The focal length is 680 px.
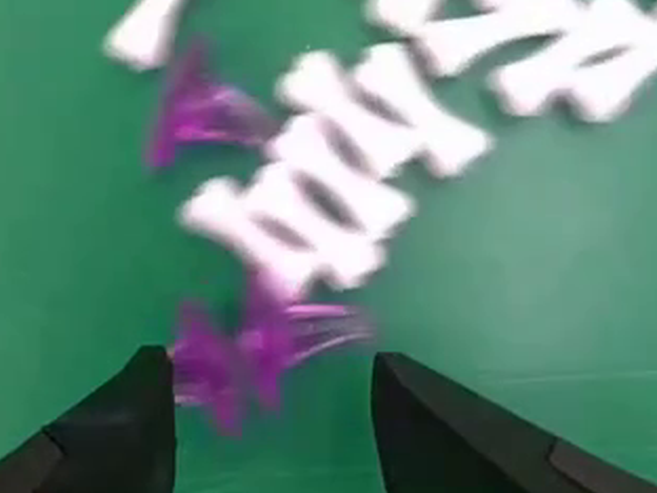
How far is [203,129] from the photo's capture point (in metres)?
0.118

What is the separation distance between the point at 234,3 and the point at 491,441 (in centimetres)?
8.6

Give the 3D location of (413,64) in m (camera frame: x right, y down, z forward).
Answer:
(0.014, -0.031, 0.121)

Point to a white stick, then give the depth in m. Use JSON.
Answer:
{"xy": [350, 190], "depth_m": 0.118}

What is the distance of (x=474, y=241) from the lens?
4.82 inches

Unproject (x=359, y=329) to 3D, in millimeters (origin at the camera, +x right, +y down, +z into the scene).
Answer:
(5, 14, 120)

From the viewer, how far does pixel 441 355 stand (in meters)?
0.121

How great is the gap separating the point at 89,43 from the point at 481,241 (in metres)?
0.078

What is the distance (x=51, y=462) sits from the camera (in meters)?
0.064

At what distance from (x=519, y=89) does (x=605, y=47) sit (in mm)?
15

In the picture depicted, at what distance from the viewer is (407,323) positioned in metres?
0.121

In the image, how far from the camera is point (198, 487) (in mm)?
117

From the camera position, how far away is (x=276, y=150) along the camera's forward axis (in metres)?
0.119

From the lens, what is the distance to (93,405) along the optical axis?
0.258 feet

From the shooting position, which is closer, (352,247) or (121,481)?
(121,481)

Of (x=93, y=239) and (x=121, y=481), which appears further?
(x=93, y=239)

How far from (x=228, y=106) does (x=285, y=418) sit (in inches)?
2.17
